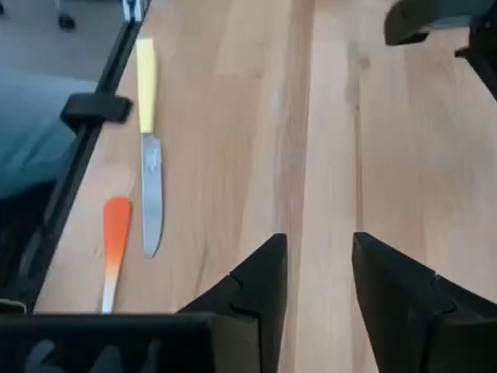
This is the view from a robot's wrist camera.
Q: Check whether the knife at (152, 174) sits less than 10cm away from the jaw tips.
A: no
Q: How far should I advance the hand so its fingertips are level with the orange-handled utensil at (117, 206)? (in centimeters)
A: 14.5
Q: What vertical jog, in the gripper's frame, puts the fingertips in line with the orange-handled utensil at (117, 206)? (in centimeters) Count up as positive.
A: -5.1
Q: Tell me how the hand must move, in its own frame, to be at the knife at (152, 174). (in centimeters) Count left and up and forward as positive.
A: +12.0, -3.1, +16.5
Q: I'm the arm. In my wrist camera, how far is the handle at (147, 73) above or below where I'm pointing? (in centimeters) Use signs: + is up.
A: +4.6
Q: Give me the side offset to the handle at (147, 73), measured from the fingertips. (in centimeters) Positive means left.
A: +14.2
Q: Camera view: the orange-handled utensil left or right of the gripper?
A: left
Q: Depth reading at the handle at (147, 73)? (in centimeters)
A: 31.6
